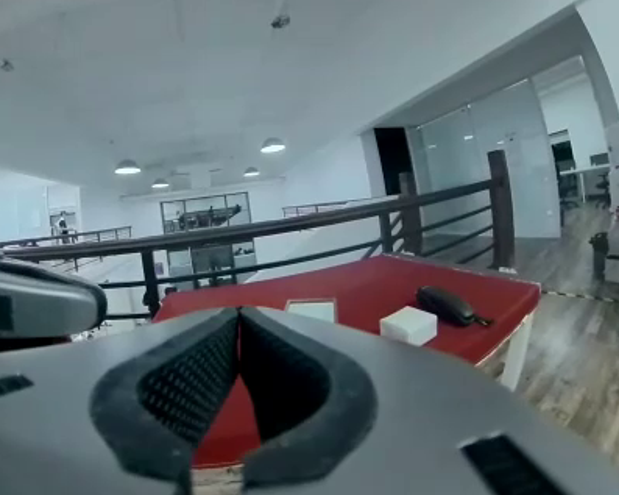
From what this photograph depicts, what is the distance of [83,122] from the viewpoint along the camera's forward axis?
262.4 cm

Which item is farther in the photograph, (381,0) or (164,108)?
(164,108)

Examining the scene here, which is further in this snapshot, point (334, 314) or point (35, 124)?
point (35, 124)

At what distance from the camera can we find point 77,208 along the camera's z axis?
3792 mm

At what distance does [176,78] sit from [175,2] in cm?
149.0

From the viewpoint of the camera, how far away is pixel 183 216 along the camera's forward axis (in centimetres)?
562.3

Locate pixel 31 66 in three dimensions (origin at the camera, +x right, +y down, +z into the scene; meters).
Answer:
(-3.642, -2.301, 1.052)

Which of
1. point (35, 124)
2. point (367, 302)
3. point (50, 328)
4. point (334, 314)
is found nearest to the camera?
point (50, 328)

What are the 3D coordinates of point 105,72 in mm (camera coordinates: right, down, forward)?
(-2898, -2503, 1915)

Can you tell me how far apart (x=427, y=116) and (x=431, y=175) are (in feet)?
4.26

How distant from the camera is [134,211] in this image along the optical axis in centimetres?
526.5

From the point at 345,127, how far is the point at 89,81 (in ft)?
14.70

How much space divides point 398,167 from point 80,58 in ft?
19.64

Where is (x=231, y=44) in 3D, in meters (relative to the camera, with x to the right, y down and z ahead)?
(-0.966, -2.925, 2.454)

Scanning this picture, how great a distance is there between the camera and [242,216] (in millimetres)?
6121

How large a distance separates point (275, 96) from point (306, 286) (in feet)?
15.05

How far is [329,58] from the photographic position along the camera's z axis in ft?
11.36

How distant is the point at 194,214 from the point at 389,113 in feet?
16.90

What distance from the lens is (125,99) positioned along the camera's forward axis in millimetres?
2637

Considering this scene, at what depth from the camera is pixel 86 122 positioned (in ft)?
8.78

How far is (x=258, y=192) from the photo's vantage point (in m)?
6.14

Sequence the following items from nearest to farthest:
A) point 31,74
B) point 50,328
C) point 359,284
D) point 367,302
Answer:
1. point 50,328
2. point 367,302
3. point 359,284
4. point 31,74

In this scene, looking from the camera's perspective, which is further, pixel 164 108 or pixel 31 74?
pixel 164 108
